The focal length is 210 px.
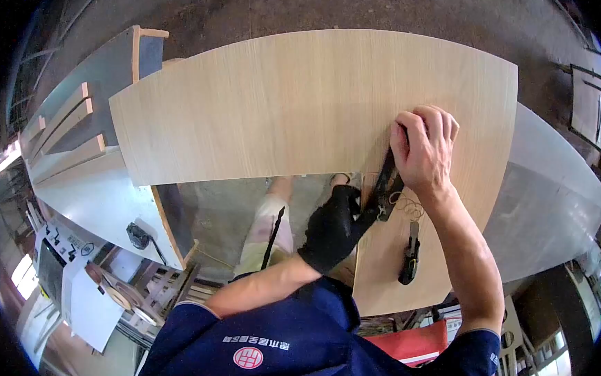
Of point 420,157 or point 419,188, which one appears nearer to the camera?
point 420,157

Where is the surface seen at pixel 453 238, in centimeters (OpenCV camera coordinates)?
(22.4, 7.4, 24.7)

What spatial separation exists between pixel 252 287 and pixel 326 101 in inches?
12.01

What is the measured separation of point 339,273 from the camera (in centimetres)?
55.7

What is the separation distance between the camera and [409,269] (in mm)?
405

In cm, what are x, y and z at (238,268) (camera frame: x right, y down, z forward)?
(-16.8, 21.7, 53.1)

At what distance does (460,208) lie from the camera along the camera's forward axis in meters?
0.251

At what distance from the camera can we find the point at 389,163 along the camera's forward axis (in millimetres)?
306

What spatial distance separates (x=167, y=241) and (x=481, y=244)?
2.232 feet

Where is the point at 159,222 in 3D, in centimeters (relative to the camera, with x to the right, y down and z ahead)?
(-35.8, 8.6, 44.8)

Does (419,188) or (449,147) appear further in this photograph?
(419,188)

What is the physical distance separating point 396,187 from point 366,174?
5.6 centimetres

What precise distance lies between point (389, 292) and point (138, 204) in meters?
0.689

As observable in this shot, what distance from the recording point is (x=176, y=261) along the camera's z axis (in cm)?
52.1

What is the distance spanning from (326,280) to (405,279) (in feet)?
0.677

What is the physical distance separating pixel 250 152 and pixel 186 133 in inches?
4.69

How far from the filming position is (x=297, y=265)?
1.047 feet

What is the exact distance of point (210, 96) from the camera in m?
0.281

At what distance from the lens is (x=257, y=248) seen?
573 millimetres

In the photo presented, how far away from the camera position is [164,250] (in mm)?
502
